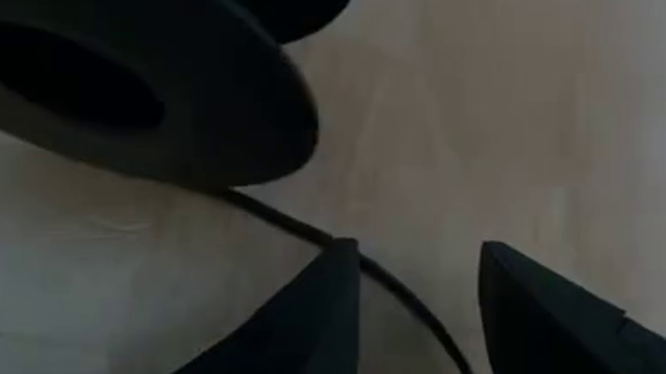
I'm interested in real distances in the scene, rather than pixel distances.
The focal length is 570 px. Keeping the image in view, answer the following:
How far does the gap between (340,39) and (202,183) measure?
49 millimetres

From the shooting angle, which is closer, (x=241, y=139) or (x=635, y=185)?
(x=241, y=139)

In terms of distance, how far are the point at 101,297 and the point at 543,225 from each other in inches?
3.55

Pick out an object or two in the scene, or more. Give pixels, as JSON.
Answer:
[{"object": "thin black cord", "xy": [413, 309]}]

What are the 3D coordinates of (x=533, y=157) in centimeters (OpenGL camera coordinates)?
(4.6, 0.7, -12.9)

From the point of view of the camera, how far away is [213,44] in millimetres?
66

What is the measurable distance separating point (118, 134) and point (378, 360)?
0.200 feet

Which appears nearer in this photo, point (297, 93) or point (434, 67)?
point (297, 93)

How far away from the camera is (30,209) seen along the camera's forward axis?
0.341 feet

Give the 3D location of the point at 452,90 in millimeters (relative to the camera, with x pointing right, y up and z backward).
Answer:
(28, 22, -130)

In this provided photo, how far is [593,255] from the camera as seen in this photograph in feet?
0.407

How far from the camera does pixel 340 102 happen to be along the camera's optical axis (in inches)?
4.84

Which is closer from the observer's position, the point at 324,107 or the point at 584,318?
the point at 584,318

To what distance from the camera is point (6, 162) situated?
10.6 centimetres

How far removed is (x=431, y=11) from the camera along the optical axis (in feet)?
0.445

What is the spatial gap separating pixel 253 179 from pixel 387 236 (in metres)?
0.033

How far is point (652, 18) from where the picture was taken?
0.151m

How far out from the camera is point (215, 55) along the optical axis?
0.221 ft
